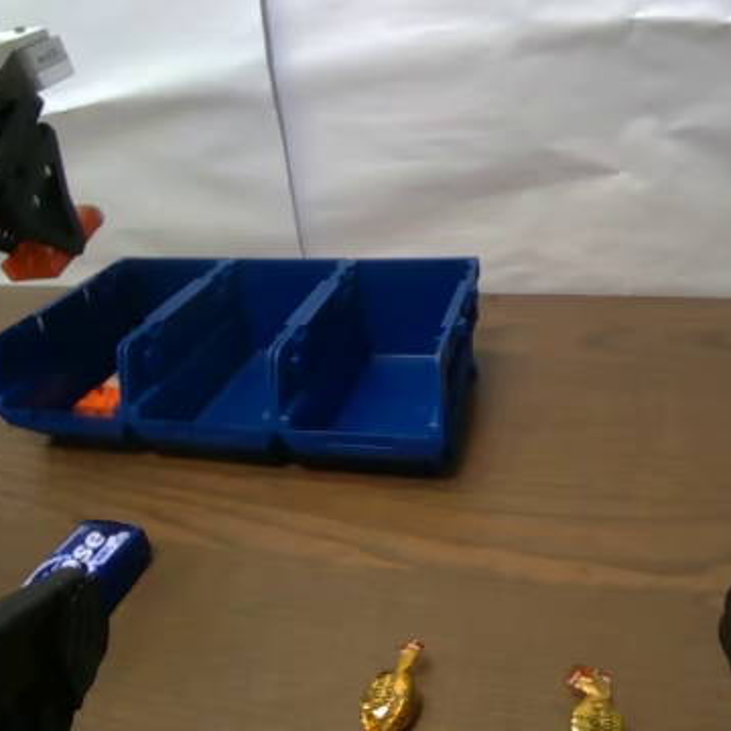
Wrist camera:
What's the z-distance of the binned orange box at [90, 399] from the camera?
44.5 cm.
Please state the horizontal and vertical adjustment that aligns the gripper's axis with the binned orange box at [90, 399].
Left 22.8 cm and down 15.3 cm.
